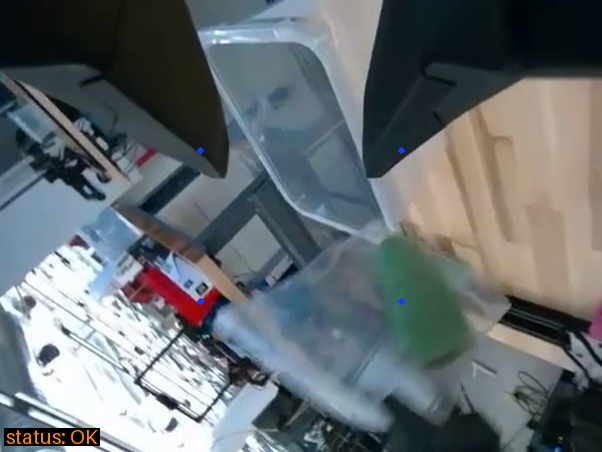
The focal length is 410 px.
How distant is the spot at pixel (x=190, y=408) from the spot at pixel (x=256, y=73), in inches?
Roughly 164.1 in
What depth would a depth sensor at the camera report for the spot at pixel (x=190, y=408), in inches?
Roughly 157.9 in
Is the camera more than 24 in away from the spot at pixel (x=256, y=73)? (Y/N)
N
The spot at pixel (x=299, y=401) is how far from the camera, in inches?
Roughly 160.1 in
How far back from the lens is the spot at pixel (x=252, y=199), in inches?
Roughly 55.3 in
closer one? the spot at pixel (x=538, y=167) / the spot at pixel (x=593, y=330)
The spot at pixel (x=538, y=167)
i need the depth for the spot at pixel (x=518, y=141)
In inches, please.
Roughly 16.4 in
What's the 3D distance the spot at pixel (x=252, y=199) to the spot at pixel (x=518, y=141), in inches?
Roughly 41.8 in
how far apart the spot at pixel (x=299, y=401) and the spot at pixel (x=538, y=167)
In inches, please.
Roughly 160.4 in
